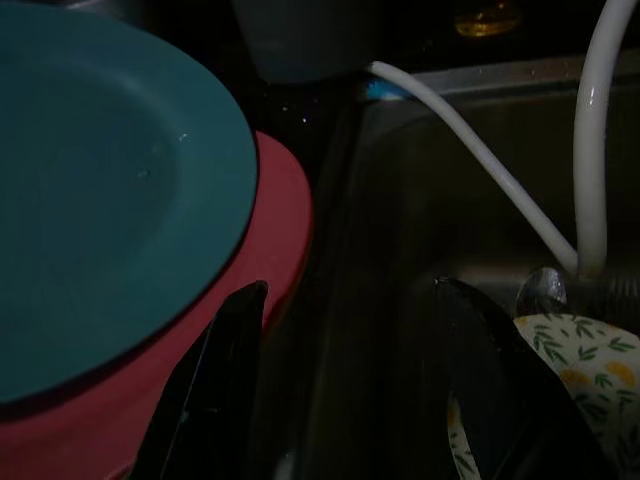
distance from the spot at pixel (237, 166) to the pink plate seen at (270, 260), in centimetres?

Around 5.7 centimeters.

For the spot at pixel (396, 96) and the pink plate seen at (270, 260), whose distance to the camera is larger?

The spot at pixel (396, 96).

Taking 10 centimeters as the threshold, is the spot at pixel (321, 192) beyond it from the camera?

Yep.

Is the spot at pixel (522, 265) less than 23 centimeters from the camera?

Nope.

